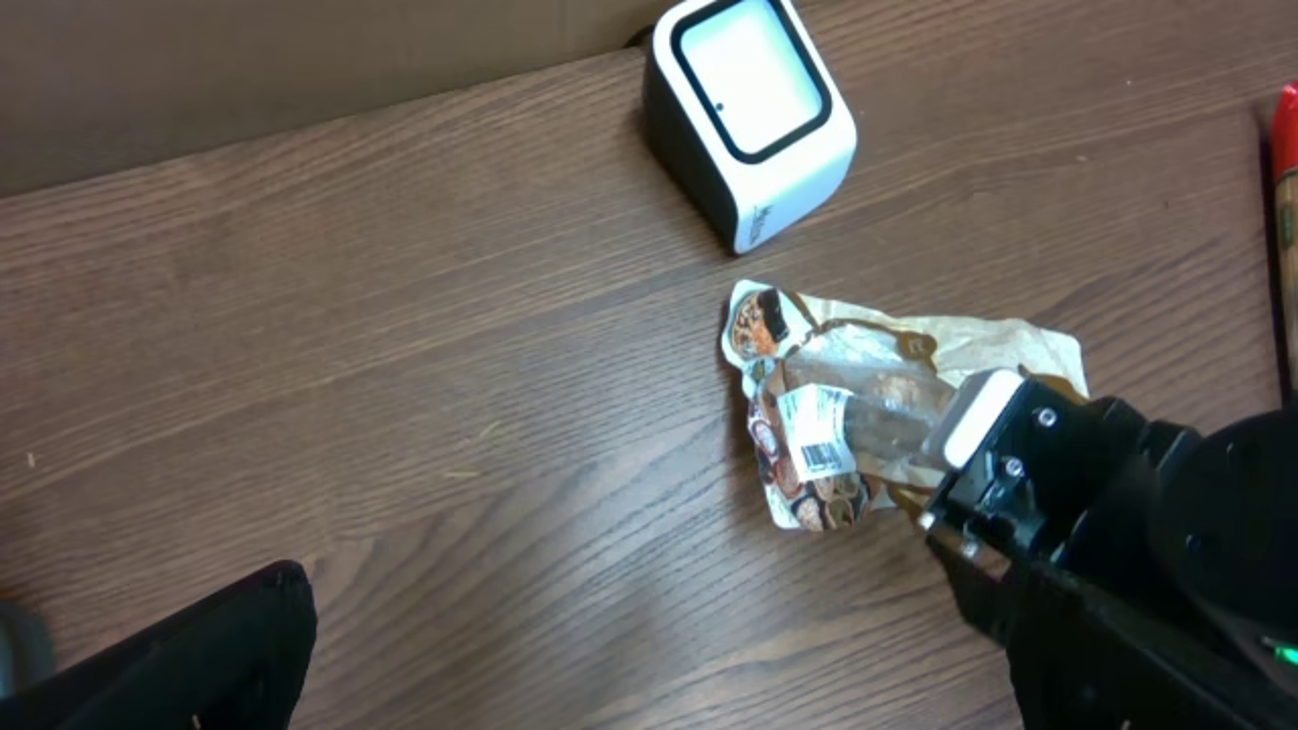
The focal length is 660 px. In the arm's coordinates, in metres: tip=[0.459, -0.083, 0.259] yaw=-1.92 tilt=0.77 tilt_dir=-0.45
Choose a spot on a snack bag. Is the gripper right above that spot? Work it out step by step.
Snack bag: pixel (836, 477)
Spot straight below the gripper: (600, 583)
Gap right in the image: about 0.117 m
Gap up in the image: about 0.053 m
Image right, in the arm's axes = (cos(yaw), sin(yaw)) = (cos(-1.92), sin(-1.92)) = (-0.342, -0.940)
Image up, in the arm's axes = (-sin(yaw), cos(yaw)) = (0.940, -0.342)
Move = gap right * image right + gap up * image up = 0.117 * (-0.342, -0.940) + 0.053 * (0.940, -0.342) = (0.010, -0.128) m
Goal = tip + move = (0.459, -0.083) + (0.010, -0.128) = (0.469, -0.211) m
Distance to move = sqrt(0.010^2 + (-0.128)^2) = 0.128 m
Lined up (within 0.02 m)? 0.128 >= 0.02, so no
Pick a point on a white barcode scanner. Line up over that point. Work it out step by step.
White barcode scanner: pixel (751, 128)
Spot straight below the gripper: (600, 583)
Gap right in the image: about 0.071 m
Gap up in the image: about 0.234 m
Image right, in the arm's axes = (cos(yaw), sin(yaw)) = (cos(-1.92), sin(-1.92)) = (-0.342, -0.940)
Image up, in the arm's axes = (-sin(yaw), cos(yaw)) = (0.940, -0.342)
Move = gap right * image right + gap up * image up = 0.071 * (-0.342, -0.940) + 0.234 * (0.940, -0.342) = (0.196, -0.147) m
Goal = tip + move = (0.459, -0.083) + (0.196, -0.147) = (0.655, -0.230) m
Distance to move = sqrt(0.196^2 + (-0.147)^2) = 0.245 m
Already lined up (within 0.02 m)? 0.245 >= 0.02, so no
